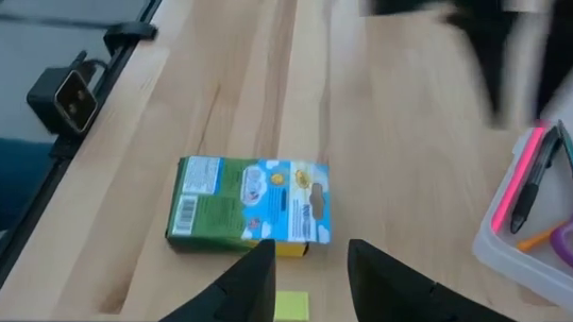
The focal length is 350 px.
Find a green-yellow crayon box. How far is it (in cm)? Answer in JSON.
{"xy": [247, 201], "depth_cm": 25.5}
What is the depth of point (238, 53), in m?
0.40
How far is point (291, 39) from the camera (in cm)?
41.9
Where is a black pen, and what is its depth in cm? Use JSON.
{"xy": [551, 142], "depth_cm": 31.3}
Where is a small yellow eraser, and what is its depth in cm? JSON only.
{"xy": [291, 309], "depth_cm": 23.6}
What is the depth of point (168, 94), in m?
0.36
